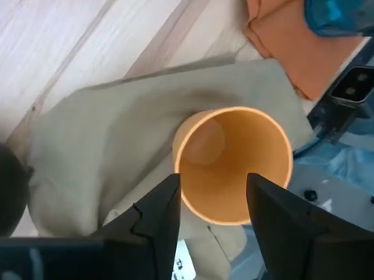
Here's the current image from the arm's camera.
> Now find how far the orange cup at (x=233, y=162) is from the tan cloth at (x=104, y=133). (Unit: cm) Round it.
It's about 11cm.
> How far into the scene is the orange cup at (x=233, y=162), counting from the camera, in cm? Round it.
Estimated at 22cm.
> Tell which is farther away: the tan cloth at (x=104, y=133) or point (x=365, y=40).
Point (x=365, y=40) lies farther out.
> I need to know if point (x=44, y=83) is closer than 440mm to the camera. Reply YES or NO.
YES
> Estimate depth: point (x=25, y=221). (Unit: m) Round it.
Somewhere near 0.23m.
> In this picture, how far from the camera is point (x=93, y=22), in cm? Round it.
Close to 21cm.
